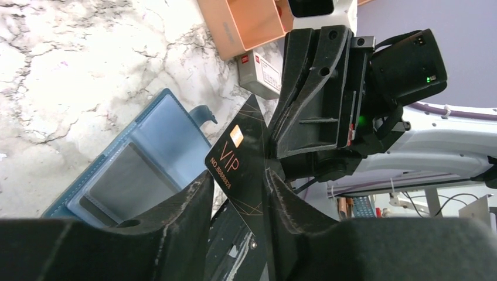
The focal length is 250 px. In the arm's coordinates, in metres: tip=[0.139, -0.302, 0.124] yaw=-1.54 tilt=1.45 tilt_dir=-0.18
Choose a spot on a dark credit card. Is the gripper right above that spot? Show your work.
Dark credit card: at (235, 157)
Going straight down, the gripper lands at: (238, 175)
Gap right in the picture ≈ -0.011 m
Gap up in the picture ≈ 0.006 m
Picture right, in the arm's axes = (cos(yaw), sin(yaw)) = (cos(-1.54), sin(-1.54)) = (0.031, -1.000)
Picture up, in the arm's axes = (-sin(yaw), cos(yaw)) = (1.000, 0.031)
Move = gap right × picture right + gap up × picture up = -0.011 × (0.031, -1.000) + 0.006 × (1.000, 0.031) = (0.006, 0.011) m
Target = tip + move = (0.139, -0.302) + (0.006, 0.011) = (0.145, -0.291) m
Length of the move = √(0.006² + 0.011²) = 0.013 m
Lined up (within 0.02 m)? 0.013 < 0.02, so yes
